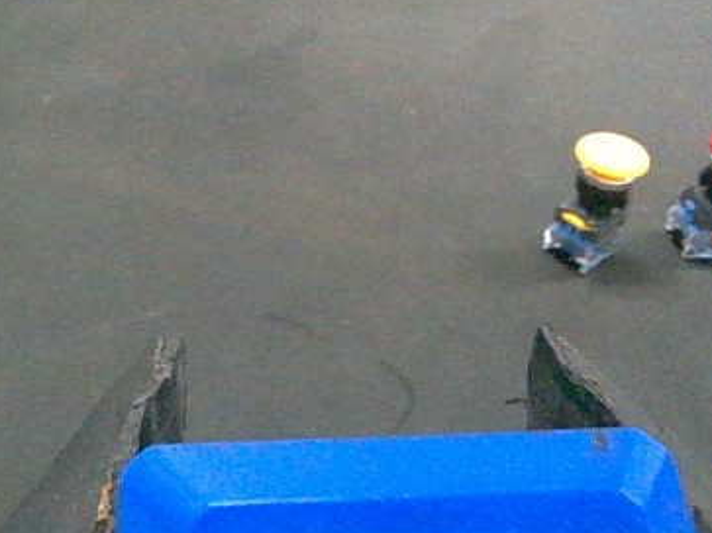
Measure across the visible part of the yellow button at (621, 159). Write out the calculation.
Real size ≈ 4.1 cm
Edge pixels: (574, 150), (649, 165)
Size in the image = sqrt((649 - 574)^2 + (165 - 150)^2) = 76 px
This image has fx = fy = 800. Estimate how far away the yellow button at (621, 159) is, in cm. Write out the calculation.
Depth = focal length * real size / size in the image = 800 * 4.1 / 76 = 43.2 cm
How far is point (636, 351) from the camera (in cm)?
42.9
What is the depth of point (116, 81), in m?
0.645
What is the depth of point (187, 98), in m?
0.626
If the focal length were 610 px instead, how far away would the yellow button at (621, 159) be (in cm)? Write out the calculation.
Depth = focal length * real size / size in the image = 610 * 4.1 / 76 = 32.9 cm
